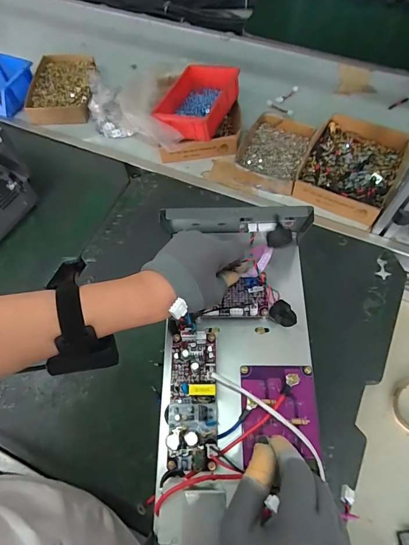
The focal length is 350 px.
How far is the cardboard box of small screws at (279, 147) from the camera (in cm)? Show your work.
Opposite edges: (285, 117), (257, 189)
Physical size ≈ 17.6 cm
Size in pixels = √((285 − 257)² + (189 − 117)²) = 77 px
Distance = focal length × physical size ÷ size in pixels = 350 × 17.6 ÷ 77 = 80.0 cm
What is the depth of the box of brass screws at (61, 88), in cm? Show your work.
Opposite edges: (27, 93), (90, 93)
Physical size ≈ 16.4 cm
Size in pixels = 90 − 27 = 63 px
Distance = focal length × physical size ÷ size in pixels = 350 × 16.4 ÷ 63 = 91.1 cm
